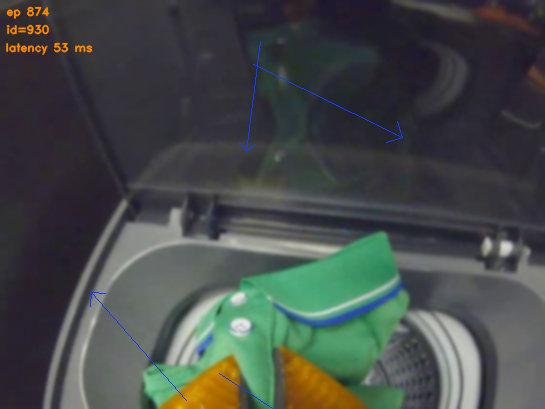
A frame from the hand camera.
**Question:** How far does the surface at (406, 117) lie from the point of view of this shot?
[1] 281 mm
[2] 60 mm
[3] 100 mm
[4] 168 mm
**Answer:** [4]

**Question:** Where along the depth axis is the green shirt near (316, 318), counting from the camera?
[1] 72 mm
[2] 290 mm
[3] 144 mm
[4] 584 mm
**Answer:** [3]

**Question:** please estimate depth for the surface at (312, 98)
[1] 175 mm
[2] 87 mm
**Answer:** [1]

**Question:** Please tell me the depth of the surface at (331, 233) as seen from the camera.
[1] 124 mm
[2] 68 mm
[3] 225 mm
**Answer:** [3]

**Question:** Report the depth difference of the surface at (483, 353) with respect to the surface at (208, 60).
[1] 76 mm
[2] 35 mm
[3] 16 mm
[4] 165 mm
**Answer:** [2]

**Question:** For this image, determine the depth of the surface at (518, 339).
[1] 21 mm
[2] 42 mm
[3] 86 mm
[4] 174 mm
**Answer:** [4]

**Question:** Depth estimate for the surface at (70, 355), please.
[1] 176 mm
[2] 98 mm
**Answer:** [1]

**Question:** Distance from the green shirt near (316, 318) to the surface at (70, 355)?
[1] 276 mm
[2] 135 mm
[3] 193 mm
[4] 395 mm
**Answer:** [3]

